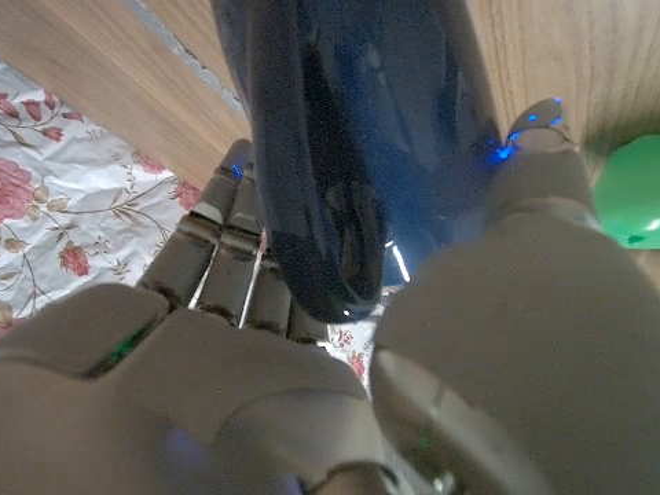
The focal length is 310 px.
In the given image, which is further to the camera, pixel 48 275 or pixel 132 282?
pixel 132 282

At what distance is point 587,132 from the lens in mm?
277

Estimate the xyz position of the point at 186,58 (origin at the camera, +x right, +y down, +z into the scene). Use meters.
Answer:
(-0.138, -0.166, 0.284)

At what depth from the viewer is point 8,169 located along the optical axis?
1.138 feet

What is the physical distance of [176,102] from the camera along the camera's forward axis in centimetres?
34.8

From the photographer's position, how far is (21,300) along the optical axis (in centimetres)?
36.0

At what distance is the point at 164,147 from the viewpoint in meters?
0.45

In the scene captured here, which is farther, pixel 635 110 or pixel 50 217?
pixel 50 217

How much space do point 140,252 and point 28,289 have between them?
15.1cm

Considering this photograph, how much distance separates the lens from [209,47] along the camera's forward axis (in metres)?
0.27

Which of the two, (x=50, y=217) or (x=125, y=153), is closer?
(x=50, y=217)

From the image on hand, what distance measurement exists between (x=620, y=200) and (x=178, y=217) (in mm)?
563

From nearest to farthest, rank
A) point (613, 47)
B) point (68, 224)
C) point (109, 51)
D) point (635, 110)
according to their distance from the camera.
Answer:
point (613, 47), point (635, 110), point (109, 51), point (68, 224)

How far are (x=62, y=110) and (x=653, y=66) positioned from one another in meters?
0.61

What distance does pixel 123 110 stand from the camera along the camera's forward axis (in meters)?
0.38

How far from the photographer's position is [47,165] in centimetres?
38.0

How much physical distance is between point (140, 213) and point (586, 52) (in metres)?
0.55

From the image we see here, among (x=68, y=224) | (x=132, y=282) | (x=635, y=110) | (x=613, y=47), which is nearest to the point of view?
(x=613, y=47)

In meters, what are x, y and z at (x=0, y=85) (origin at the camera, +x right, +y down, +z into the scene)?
(-0.414, -0.188, 0.343)

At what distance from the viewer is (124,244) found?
45.9 centimetres

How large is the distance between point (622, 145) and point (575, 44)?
0.361 feet

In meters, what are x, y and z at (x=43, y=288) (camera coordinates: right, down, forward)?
(-0.397, 0.052, 0.378)

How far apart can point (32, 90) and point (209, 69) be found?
289mm
